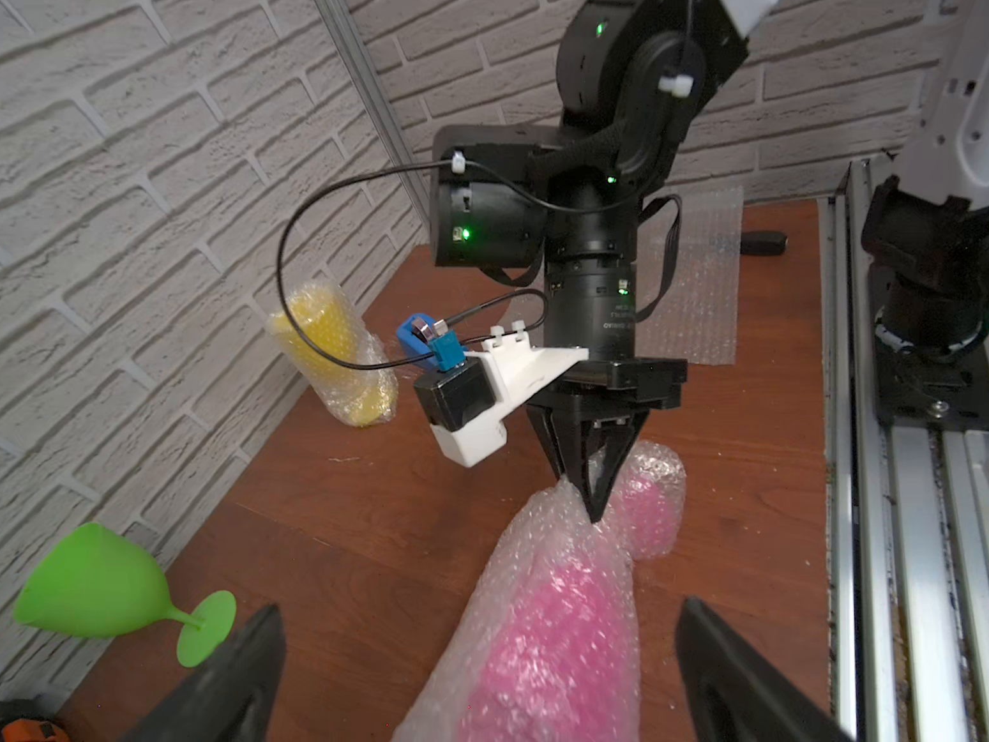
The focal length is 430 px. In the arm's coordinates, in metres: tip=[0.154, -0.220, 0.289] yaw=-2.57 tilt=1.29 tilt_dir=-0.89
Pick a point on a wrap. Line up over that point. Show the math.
Wrap: at (537, 546)
Spot straight below the gripper: below the picture
Offset right in the picture ≈ -0.023 m
Offset up in the picture ≈ 0.078 m
Picture right, in the arm's axes = (cos(yaw), sin(yaw)) = (cos(-2.57), sin(-2.57)) = (-0.841, -0.541)
Picture up, in the arm's axes = (-sin(yaw), cos(yaw)) = (0.541, -0.841)
Move = offset right × picture right + offset up × picture up = -0.023 × (-0.841, -0.541) + 0.078 × (0.541, -0.841) = (0.062, -0.053) m
Target = tip + move = (0.154, -0.220) + (0.062, -0.053) = (0.216, -0.273) m
Distance to move = √(0.062² + (-0.053)²) = 0.082 m
Lined up before the move (within 0.02 m)? 0.082 ≥ 0.02, so no
